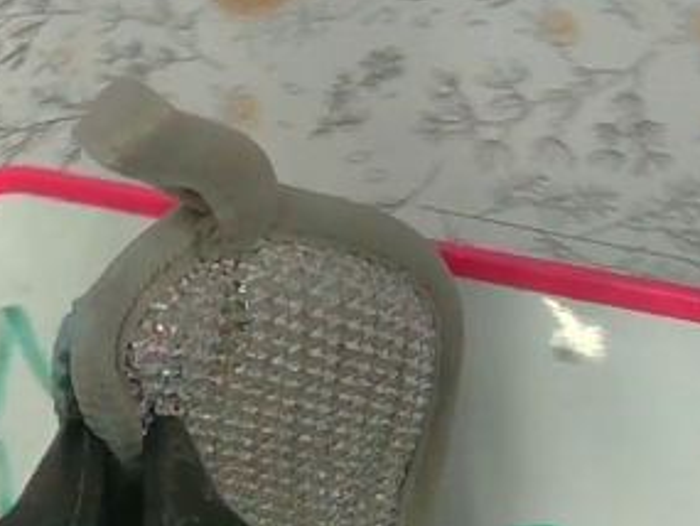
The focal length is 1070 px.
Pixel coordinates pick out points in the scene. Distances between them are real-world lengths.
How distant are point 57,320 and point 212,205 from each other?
0.11 meters

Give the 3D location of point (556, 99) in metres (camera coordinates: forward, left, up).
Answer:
(0.473, -0.082, 0.068)

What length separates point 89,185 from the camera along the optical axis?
22.7 centimetres

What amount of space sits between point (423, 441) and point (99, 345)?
51mm

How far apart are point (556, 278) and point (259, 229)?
88mm

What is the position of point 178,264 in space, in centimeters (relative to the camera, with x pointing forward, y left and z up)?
(13.9, 2.3, 0.0)

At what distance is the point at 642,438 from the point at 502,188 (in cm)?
24.7

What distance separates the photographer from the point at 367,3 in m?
0.50

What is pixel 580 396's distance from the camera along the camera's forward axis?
8.69 inches

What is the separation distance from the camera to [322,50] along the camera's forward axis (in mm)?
489

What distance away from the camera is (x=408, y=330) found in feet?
0.51

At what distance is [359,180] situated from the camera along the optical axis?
1.524ft

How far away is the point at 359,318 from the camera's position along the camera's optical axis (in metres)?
0.15

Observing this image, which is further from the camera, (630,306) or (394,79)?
(394,79)

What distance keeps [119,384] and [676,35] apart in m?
0.40

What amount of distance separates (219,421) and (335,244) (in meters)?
0.03

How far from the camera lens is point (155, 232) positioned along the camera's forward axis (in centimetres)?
13.9

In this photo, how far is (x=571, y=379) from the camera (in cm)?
22.0

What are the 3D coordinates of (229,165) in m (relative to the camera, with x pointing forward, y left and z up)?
(0.140, 0.016, 0.013)
